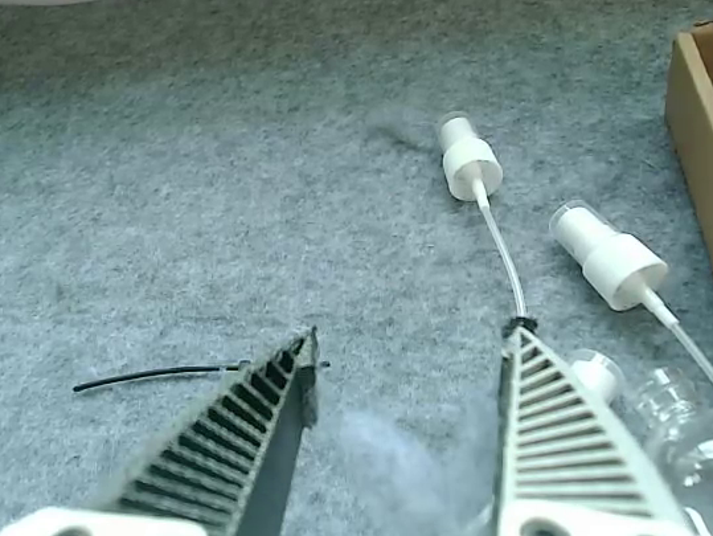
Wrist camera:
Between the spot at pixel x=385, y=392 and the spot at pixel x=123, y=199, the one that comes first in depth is the spot at pixel x=385, y=392.
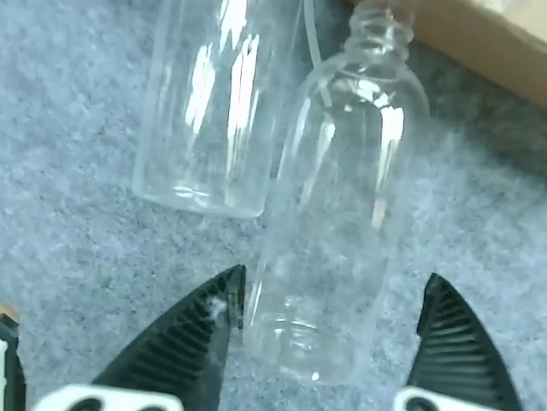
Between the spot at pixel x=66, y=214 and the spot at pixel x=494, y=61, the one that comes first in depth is the spot at pixel x=494, y=61.
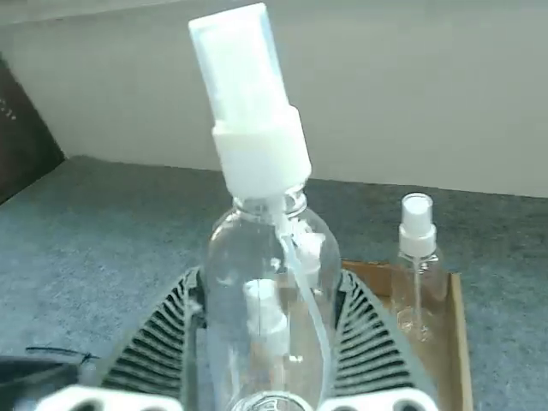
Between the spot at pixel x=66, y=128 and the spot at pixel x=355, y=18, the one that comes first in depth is the spot at pixel x=355, y=18.
